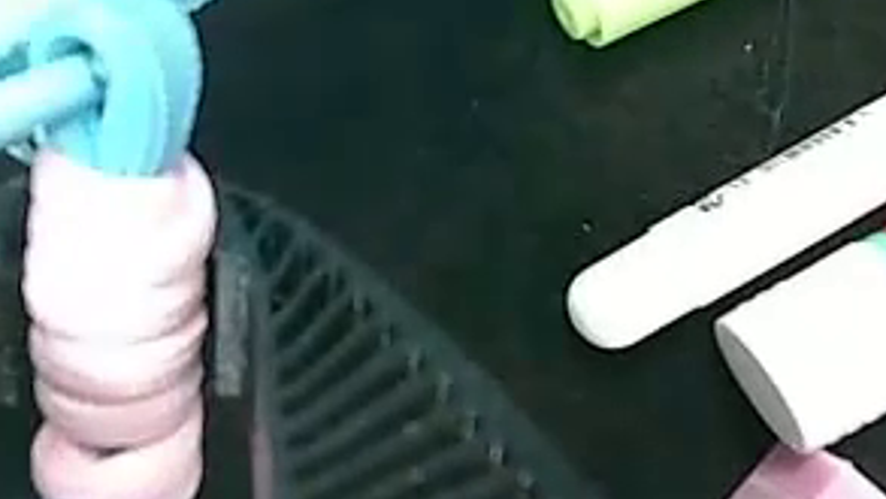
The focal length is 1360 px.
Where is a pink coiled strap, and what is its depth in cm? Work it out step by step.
Pixel: (119, 243)
Endpoints: (31, 335), (200, 343)
Apparent size = sqrt((200 - 31)^2 + (343 - 335)^2) = 169 px
Physical size: about 1.5 cm
Distance = focal length * physical size / apparent size = 1360 * 1.5 / 169 = 12.1 cm
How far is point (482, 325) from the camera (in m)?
0.18
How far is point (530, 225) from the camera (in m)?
0.19
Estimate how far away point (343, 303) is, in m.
0.11
